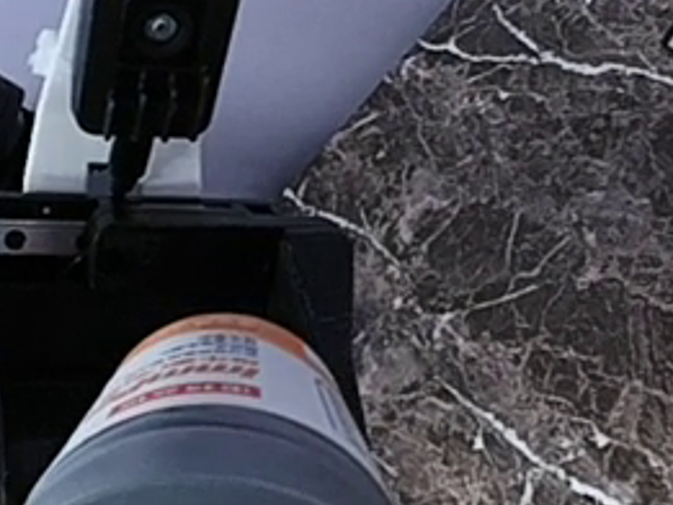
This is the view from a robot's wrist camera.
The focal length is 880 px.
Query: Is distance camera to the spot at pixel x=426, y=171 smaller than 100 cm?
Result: Yes.
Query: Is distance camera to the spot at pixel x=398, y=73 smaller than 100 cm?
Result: Yes.
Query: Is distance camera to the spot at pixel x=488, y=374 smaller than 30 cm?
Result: No.
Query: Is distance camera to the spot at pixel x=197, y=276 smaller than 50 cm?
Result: Yes.
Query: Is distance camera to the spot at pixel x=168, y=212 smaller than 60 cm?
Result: Yes.
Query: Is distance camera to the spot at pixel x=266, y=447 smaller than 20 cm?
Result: Yes.
